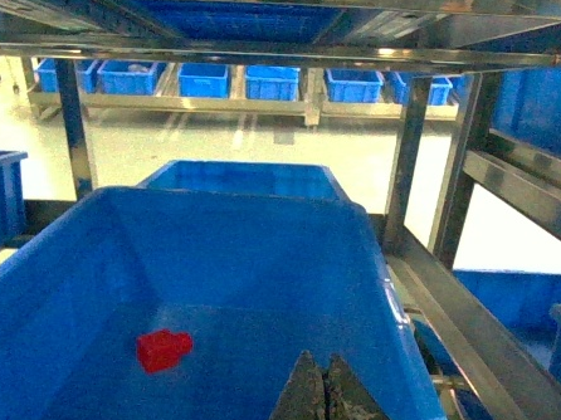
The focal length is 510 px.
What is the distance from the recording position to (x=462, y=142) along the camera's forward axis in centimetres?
99.1

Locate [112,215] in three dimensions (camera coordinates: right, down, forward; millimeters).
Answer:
(-211, 8, 630)

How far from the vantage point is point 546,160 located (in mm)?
802

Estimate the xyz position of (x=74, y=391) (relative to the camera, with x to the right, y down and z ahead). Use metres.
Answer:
(-0.213, 0.188, 0.500)

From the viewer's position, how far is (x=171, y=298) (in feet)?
2.216

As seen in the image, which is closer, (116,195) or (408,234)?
(116,195)

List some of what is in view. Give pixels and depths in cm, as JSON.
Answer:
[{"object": "steel rail", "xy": [515, 194], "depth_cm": 83.5}, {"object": "red block", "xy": [164, 348], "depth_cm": 54.6}]

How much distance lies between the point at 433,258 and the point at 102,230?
56.0cm

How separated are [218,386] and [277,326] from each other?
134mm

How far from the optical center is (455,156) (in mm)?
996

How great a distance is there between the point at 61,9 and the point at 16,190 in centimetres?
78.3

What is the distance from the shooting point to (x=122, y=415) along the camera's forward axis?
19.03 inches

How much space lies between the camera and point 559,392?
49.1 cm

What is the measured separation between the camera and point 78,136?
3.279ft

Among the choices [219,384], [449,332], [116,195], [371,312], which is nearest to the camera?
[371,312]

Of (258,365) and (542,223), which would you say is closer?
(258,365)

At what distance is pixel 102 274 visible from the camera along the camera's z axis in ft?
1.974

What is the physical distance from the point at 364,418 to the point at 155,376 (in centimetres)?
51.2
